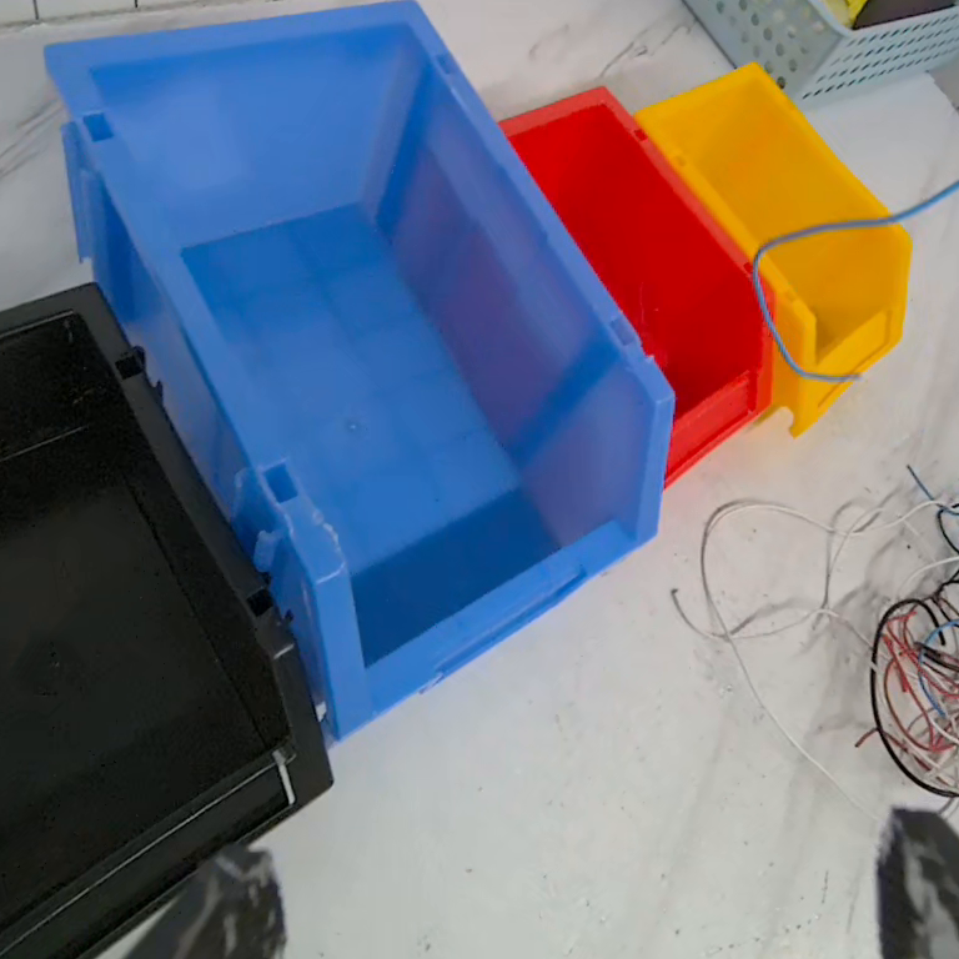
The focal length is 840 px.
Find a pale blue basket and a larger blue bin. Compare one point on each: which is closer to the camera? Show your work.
Pale blue basket: at (767, 20), depth ~ 59.0 cm
Larger blue bin: at (417, 400), depth ~ 40.3 cm
Comparison: 40.3 < 59.0
Closer: larger blue bin
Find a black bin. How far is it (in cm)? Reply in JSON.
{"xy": [1, 623], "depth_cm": 30.1}
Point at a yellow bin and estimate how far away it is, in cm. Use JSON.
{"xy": [733, 134], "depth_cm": 51.6}
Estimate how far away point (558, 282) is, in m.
0.333
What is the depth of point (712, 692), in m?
0.400
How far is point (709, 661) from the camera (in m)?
0.406
